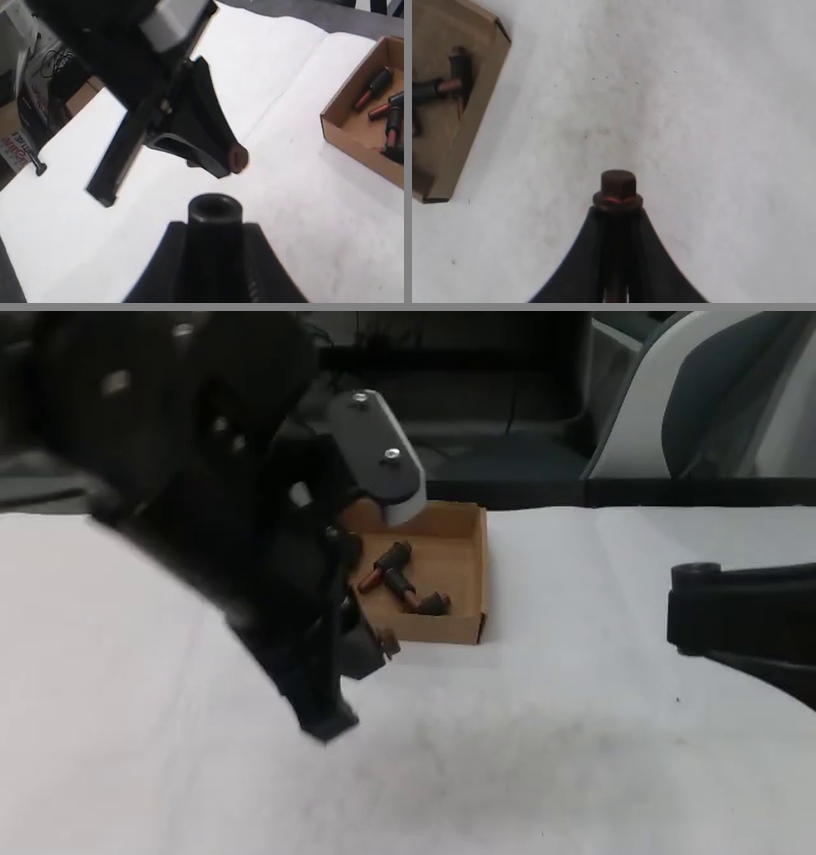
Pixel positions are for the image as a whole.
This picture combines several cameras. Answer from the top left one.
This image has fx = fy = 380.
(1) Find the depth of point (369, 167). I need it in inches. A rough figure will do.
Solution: I'd say 17 inches.
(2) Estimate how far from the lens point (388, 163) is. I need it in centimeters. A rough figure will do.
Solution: 40 centimeters from the camera.
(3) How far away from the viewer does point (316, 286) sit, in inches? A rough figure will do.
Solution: It's 15 inches away.
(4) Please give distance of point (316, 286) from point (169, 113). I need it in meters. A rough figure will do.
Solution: Roughly 0.24 meters in a straight line.
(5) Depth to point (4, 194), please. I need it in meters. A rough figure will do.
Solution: It's 0.67 meters away.
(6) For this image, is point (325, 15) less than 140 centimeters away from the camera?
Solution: Yes.
